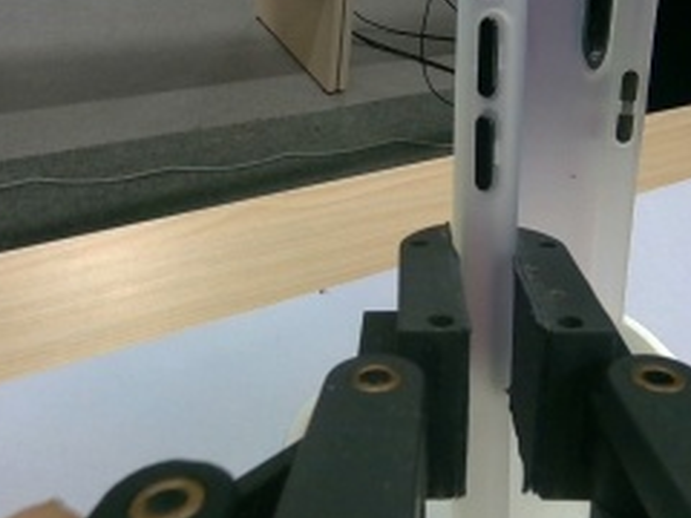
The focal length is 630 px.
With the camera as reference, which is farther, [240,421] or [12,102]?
[12,102]

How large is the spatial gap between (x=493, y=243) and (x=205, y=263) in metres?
0.24

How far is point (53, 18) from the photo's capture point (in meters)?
1.84

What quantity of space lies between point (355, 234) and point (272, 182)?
1086mm

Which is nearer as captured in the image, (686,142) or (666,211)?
(666,211)

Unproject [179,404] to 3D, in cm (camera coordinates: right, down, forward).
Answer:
(-5.8, 5.2, 23.5)

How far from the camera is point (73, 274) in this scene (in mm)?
303

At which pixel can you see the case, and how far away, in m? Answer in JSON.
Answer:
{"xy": [557, 76], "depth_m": 0.127}

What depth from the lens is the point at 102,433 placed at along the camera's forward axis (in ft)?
0.74

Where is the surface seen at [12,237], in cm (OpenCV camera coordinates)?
(-60.3, -4.2, 122.1)

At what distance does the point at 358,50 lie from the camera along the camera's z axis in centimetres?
190.5

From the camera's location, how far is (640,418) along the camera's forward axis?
63mm

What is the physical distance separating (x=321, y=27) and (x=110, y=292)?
146.2 centimetres

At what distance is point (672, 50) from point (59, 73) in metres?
1.46

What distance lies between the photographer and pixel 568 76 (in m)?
0.13

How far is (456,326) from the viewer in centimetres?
7.9

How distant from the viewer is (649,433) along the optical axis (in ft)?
0.20

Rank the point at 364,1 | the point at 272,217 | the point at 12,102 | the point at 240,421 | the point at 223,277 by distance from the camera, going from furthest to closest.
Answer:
the point at 364,1
the point at 12,102
the point at 272,217
the point at 223,277
the point at 240,421
